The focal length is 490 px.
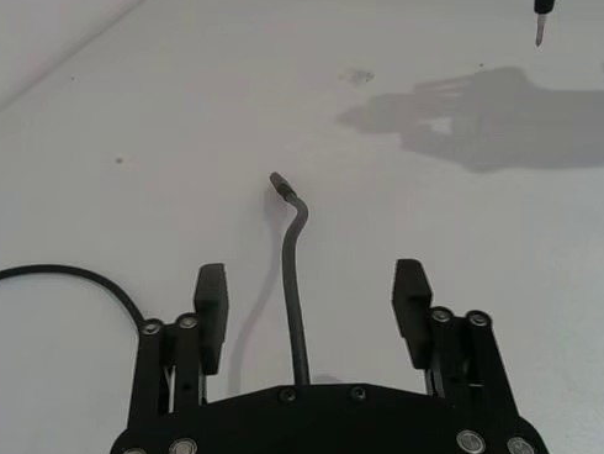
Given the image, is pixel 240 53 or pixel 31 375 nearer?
pixel 31 375

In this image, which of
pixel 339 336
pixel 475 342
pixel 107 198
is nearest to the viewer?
pixel 475 342

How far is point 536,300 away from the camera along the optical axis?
0.232m

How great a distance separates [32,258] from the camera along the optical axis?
304mm

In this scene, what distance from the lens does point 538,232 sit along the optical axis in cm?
25.7

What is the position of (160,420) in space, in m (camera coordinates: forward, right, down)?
(0.101, -0.030, 0.041)

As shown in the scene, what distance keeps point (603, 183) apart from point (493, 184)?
0.190 feet

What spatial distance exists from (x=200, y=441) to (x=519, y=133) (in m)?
0.285

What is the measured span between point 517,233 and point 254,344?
150mm

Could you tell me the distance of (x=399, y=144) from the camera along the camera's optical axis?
322mm

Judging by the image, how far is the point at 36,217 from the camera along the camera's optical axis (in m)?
0.329

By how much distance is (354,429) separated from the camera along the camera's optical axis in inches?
3.87

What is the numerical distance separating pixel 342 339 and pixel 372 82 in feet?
0.711

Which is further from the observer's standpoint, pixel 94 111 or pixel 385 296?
pixel 94 111

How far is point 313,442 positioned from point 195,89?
360mm

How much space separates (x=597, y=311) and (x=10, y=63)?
46.9 cm

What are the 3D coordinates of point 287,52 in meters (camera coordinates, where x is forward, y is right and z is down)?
(0.423, -0.012, -0.149)

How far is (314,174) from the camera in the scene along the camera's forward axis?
31.5 centimetres

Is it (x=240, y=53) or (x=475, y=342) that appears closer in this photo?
(x=475, y=342)

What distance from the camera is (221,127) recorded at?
365 mm

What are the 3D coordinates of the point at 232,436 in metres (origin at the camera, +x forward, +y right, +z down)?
(0.097, -0.014, 0.043)

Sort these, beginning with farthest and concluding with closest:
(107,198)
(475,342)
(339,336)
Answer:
1. (107,198)
2. (339,336)
3. (475,342)

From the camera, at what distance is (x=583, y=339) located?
0.706 ft
